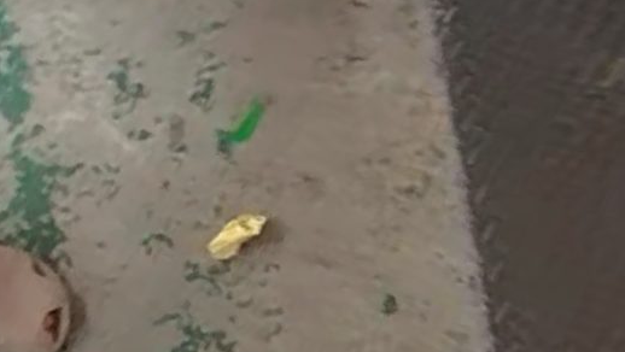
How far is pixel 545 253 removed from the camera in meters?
1.080

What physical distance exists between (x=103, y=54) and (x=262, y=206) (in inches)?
10.61

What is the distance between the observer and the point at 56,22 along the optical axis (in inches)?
42.70

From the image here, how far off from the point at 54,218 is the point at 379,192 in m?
0.381

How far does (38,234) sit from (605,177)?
2.187 feet

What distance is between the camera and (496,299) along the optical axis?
1.074 m

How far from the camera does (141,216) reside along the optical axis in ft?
3.509

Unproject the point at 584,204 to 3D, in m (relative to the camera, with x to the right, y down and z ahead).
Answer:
(0.316, 0.032, 1.106)

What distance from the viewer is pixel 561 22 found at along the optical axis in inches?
47.66

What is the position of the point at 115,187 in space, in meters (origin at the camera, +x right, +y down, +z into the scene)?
(-0.233, 0.014, 1.075)

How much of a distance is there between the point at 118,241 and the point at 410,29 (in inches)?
17.01

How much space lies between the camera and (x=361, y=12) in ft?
3.716

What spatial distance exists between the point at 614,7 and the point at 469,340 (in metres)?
0.472

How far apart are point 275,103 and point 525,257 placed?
33.6 centimetres

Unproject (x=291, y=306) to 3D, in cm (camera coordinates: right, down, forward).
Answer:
(-2.5, 14.9, 106.3)

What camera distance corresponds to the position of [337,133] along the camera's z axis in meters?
1.091

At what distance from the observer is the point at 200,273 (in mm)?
1054

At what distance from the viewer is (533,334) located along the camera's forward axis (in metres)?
1.069
